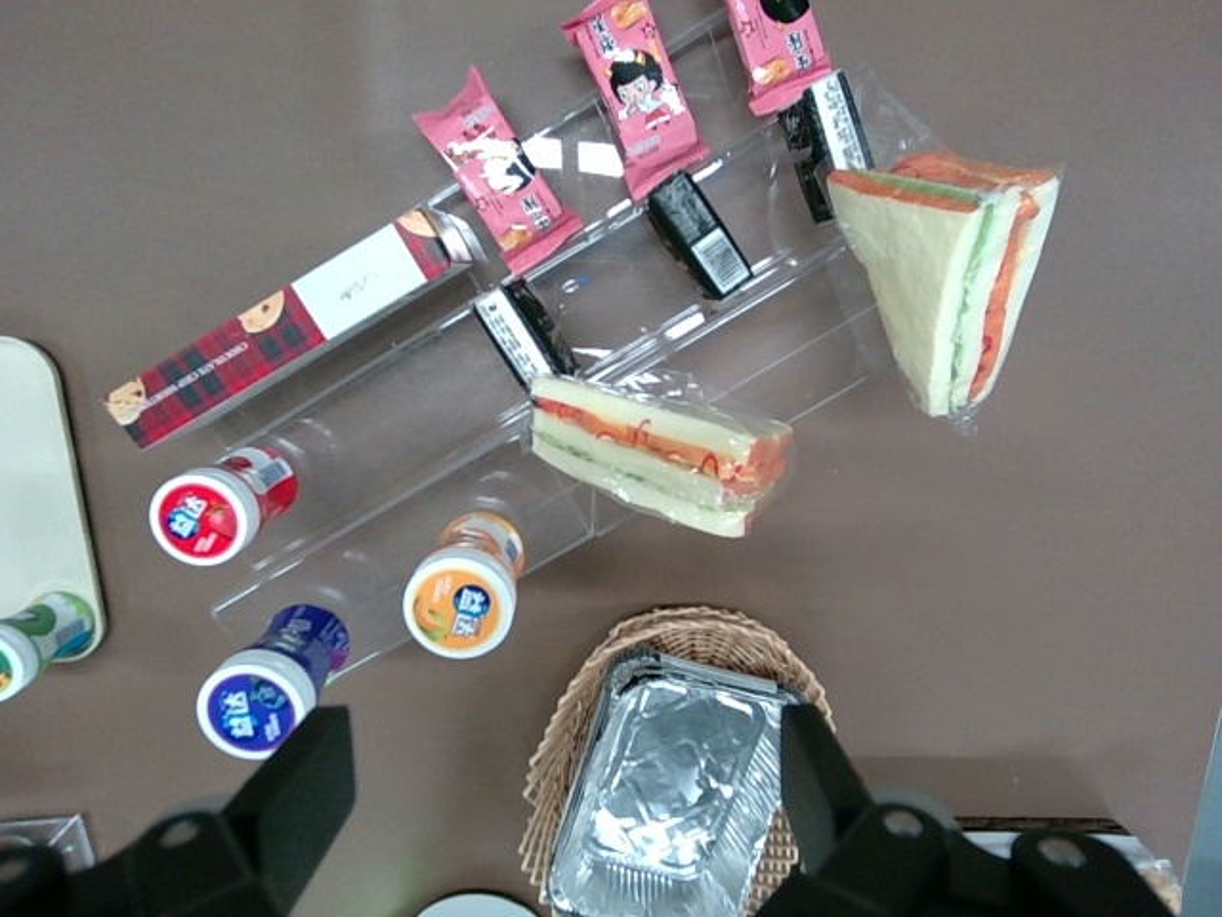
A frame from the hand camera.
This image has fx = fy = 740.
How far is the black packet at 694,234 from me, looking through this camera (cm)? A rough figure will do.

Depth: 41 cm.

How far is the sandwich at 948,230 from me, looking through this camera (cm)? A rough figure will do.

Depth: 32 cm.

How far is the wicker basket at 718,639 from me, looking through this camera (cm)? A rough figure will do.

Depth: 58 cm.

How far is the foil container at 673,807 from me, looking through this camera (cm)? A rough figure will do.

Depth: 60 cm.

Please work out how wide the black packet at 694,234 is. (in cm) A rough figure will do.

About 3 cm, judging by the image.

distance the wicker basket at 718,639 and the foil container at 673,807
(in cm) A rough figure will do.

roughly 15 cm

